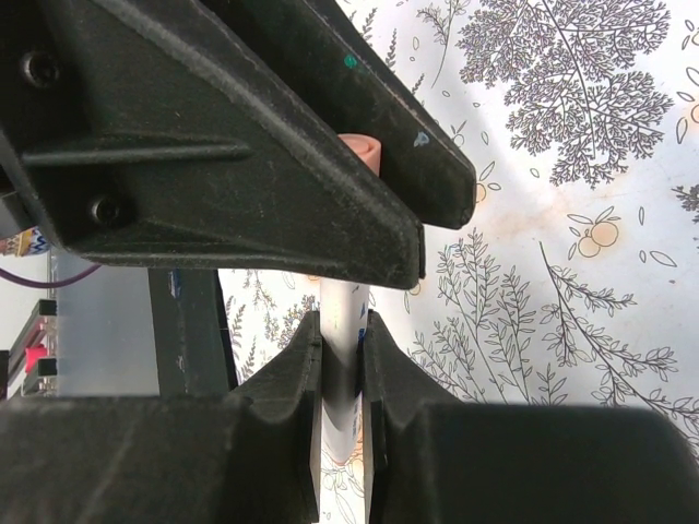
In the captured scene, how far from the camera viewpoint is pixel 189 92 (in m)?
0.070

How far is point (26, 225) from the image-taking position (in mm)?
97

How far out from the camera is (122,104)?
80 mm

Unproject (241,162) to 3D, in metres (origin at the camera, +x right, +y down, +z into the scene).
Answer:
(-0.019, -0.018, 0.074)

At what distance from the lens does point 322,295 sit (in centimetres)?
10.7

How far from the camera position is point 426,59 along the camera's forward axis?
0.795 ft

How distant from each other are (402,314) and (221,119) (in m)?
0.178

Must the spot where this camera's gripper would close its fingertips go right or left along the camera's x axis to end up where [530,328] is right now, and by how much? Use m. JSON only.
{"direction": "right", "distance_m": 0.080}

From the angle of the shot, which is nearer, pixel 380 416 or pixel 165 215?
pixel 380 416

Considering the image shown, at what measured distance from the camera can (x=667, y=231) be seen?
156 millimetres

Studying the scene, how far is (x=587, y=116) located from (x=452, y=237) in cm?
7.8

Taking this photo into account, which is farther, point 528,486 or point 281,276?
point 281,276

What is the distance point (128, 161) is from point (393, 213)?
5.1 centimetres

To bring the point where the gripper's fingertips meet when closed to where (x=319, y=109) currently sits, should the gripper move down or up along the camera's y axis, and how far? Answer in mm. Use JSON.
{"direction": "up", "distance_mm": 54}

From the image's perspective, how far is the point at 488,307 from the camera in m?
0.200

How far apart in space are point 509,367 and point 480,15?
0.178 meters

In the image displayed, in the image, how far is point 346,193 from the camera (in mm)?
68

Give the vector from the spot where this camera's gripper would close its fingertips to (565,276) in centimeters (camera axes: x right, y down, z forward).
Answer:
(9.1, -1.5, 2.9)

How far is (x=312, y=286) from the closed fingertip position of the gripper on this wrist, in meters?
0.139

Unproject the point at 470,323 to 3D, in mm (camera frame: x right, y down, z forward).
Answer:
(58, 27, 206)

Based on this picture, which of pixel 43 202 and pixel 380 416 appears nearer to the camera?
pixel 380 416

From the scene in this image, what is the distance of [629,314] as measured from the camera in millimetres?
161

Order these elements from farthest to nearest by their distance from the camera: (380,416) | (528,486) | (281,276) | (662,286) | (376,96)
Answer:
(281,276) → (662,286) → (376,96) → (380,416) → (528,486)

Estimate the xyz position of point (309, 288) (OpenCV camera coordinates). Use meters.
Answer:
(-0.027, 0.015, 0.288)

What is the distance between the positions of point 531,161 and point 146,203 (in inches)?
6.51

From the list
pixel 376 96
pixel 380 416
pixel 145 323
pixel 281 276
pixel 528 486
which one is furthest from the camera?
pixel 145 323

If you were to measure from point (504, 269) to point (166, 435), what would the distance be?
185 millimetres
